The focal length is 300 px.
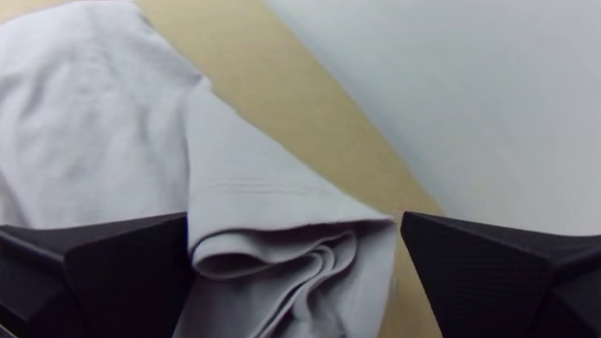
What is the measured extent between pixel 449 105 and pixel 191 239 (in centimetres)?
30.6

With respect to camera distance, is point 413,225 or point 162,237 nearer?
point 162,237

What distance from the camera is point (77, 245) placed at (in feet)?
0.15

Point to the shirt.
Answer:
(268, 180)

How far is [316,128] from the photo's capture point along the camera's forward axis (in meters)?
0.28

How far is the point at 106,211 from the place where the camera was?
0.344ft

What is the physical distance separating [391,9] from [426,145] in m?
0.17

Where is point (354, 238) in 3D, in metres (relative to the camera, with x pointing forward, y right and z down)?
(0.130, 0.024, 0.032)

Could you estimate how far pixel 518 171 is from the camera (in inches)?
10.49

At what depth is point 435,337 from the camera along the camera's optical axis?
8.06 inches

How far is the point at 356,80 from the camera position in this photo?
14.41 inches

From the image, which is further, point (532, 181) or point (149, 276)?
point (532, 181)

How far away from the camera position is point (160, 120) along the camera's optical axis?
0.14 meters

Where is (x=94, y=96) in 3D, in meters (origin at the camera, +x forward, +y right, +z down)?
(0.127, -0.109, -0.036)

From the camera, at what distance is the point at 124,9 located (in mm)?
170

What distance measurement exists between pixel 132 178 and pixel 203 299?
0.06 meters

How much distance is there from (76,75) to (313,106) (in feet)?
0.74

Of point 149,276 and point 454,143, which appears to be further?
point 454,143
